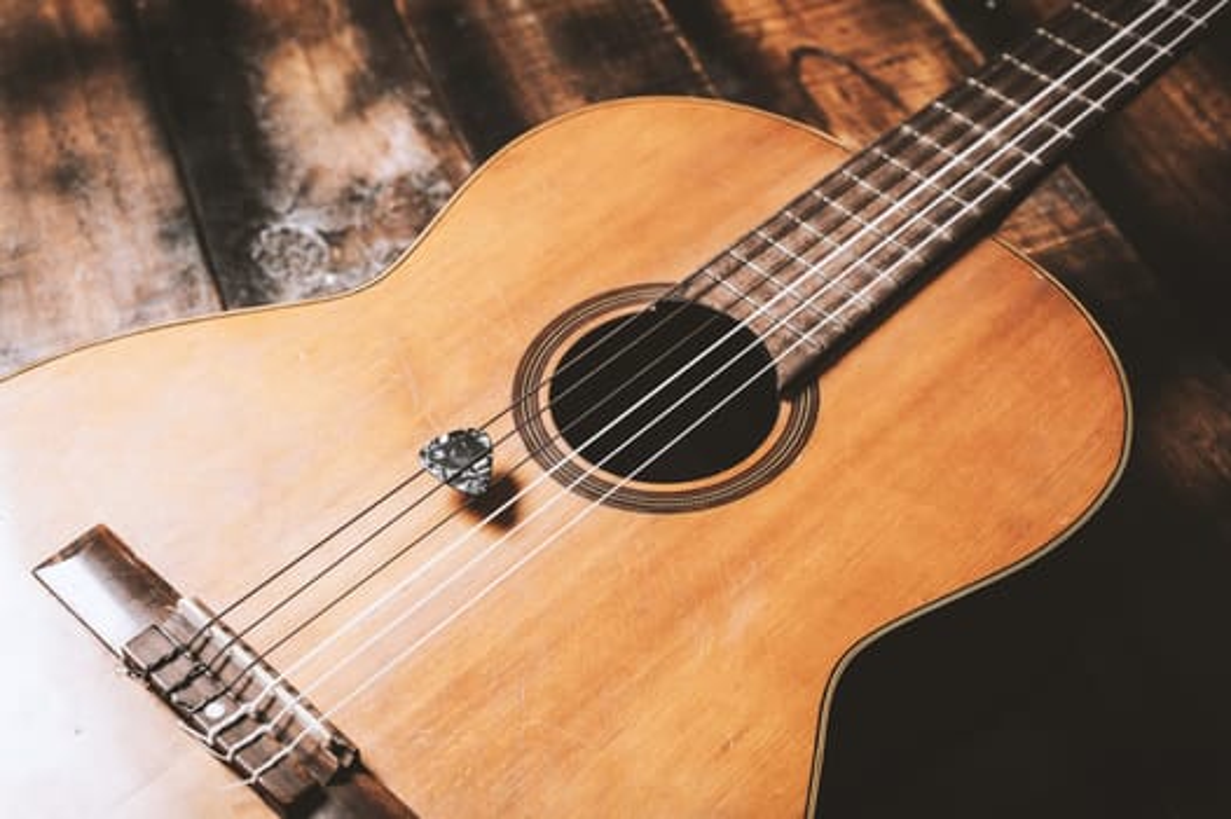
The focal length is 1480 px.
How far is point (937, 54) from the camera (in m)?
0.757
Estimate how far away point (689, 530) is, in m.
0.504
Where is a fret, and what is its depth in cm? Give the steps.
Pixel: (803, 260)
Endpoints: (759, 228), (850, 293)
Apparent size = sqrt((850 - 759)**2 + (293 - 228)**2) = 112 px
Real size ~ 4.3 cm
Distance from the camera = focal length * real size / apparent size = 1480 * 4.3 / 112 = 56.8 cm
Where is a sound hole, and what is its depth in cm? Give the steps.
Pixel: (665, 394)
Endpoints: (551, 401), (775, 387)
Apparent size = sqrt((775 - 551)**2 + (401 - 387)**2) = 224 px
Real size ~ 9.0 cm
Distance from the camera = focal length * real size / apparent size = 1480 * 9.0 / 224 = 59.5 cm
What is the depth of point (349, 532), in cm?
49.3
